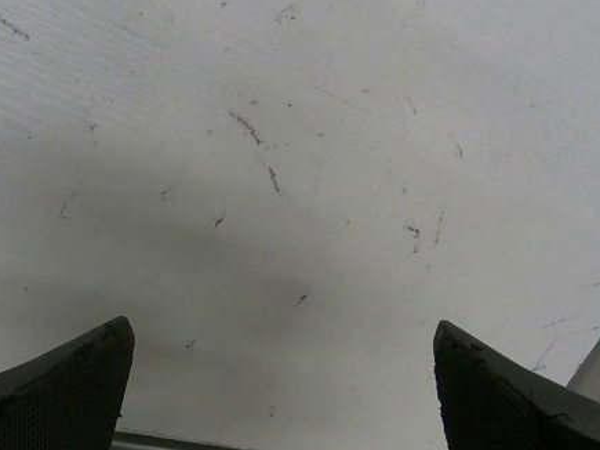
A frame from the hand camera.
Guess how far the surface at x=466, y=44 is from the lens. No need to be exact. 21 cm
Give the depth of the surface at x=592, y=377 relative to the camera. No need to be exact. 36 cm
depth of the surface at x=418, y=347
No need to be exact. 26 cm
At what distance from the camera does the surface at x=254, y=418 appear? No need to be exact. 25 cm
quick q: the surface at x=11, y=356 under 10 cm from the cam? No
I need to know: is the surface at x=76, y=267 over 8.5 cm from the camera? Yes
